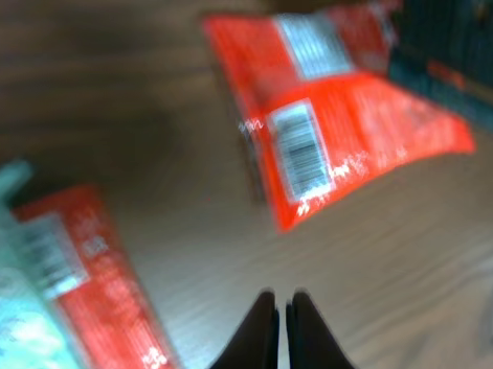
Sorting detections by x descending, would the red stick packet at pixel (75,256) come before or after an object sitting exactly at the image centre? after
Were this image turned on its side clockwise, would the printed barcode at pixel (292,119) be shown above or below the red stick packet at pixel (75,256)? below
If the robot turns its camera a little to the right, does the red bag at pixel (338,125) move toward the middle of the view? yes
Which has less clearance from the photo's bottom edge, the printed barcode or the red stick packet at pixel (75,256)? the red stick packet
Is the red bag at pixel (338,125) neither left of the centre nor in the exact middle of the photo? yes
